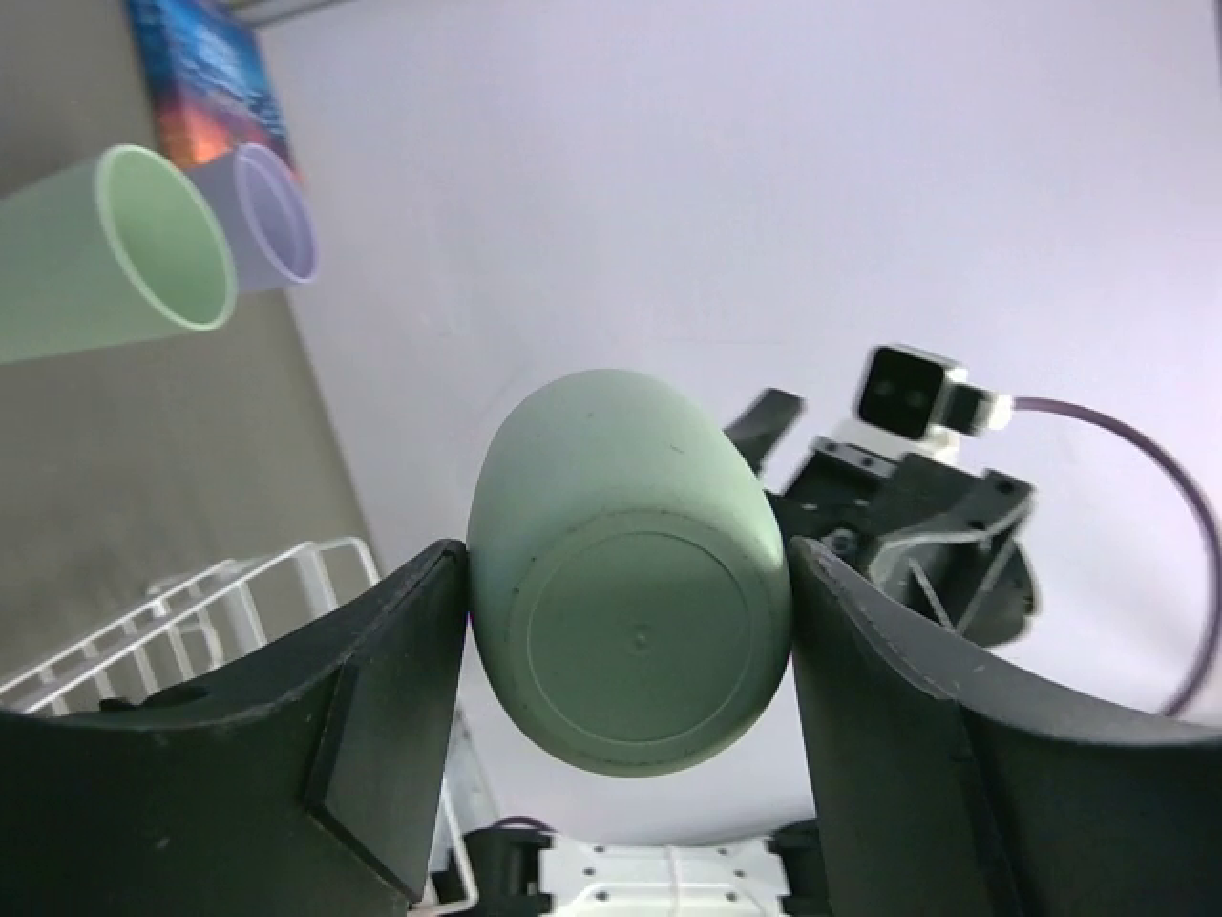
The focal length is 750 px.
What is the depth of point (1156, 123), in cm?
70.8
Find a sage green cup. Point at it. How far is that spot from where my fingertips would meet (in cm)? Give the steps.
Where the fingertips would meet: at (625, 556), depth ≈ 14.9 cm
Sage green cup: at (631, 581), depth ≈ 11.8 cm
Ahead = object depth − fingertip depth = 11.8 − 14.9 = -3.1 cm
Right of the fingertips ≈ 0.1 cm
Down from the fingertips ≈ 0.0 cm
Total distance = √(ahead² + right² + down²) = √((-3.1)² + 0.1² + 0.0²) = 3.1 cm
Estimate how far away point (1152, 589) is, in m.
0.796
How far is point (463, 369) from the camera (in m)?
0.776
